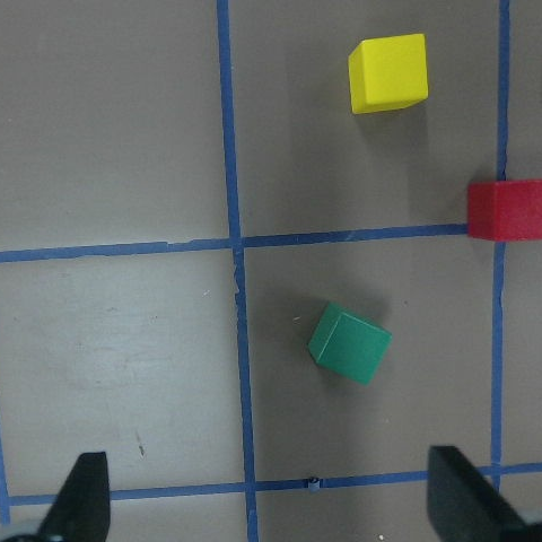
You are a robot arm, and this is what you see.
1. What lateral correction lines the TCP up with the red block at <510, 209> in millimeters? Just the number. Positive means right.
+223
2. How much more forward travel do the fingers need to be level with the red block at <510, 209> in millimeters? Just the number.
276
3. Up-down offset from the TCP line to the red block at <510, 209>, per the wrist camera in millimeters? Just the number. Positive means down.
-81
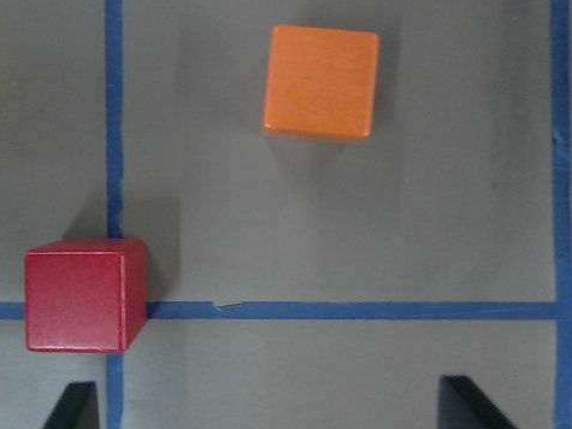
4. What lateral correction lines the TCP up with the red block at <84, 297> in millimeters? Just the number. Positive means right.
-73
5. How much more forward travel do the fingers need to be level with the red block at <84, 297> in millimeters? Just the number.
85
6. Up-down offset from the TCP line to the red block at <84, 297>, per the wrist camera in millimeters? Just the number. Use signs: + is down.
-4
